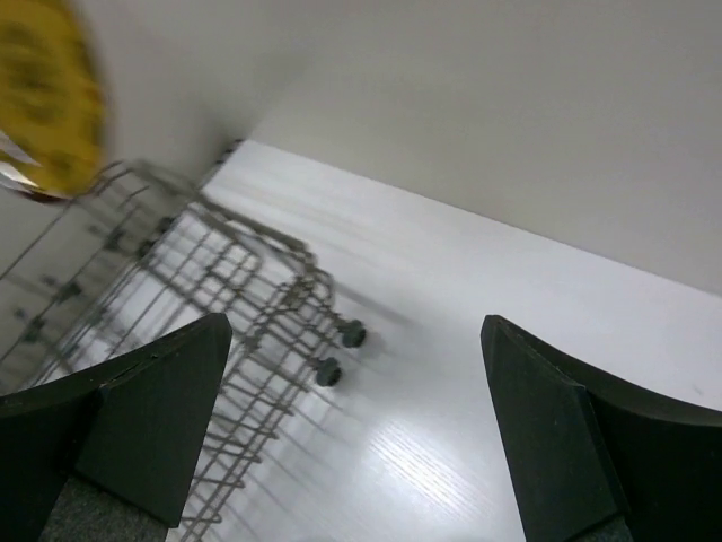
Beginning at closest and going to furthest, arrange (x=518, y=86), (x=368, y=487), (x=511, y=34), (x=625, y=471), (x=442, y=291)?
(x=625, y=471)
(x=511, y=34)
(x=518, y=86)
(x=368, y=487)
(x=442, y=291)

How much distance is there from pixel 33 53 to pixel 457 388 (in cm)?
44.1

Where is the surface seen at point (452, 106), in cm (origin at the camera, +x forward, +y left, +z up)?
(43.0, -8.0, 15.7)

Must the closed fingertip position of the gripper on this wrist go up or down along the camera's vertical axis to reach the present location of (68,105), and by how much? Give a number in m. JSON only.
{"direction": "up", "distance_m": 0.110}

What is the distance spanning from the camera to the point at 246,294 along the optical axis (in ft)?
2.11

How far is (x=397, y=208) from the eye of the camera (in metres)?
0.63

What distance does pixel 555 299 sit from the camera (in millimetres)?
489

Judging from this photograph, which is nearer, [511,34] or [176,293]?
[511,34]

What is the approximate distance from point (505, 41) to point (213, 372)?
1.051ft

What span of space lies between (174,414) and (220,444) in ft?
1.58

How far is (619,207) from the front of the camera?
16.23 inches

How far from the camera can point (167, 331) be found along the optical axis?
0.66m

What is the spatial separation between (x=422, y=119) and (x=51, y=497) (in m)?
0.46

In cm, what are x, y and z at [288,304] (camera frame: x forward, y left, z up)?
(41.3, 7.7, -3.4)

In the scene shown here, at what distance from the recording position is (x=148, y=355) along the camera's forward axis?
103 mm

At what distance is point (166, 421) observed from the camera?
10.5 cm

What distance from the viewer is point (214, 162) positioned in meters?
0.87

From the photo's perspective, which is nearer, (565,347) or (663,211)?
(663,211)

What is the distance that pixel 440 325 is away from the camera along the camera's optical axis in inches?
20.46

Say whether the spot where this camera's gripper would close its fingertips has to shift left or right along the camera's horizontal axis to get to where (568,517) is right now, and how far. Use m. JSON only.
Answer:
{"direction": "right", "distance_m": 0.044}

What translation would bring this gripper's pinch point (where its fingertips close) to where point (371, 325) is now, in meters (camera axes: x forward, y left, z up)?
(0.401, -0.007, -0.053)

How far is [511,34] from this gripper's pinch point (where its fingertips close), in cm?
28.3

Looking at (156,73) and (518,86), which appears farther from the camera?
(156,73)

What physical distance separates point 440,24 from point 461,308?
30.0cm

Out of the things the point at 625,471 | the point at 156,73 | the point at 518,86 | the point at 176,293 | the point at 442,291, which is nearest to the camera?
the point at 625,471

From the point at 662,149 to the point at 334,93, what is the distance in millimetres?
354

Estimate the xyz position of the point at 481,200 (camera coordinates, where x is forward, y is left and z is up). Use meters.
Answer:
(0.544, -0.135, 0.083)
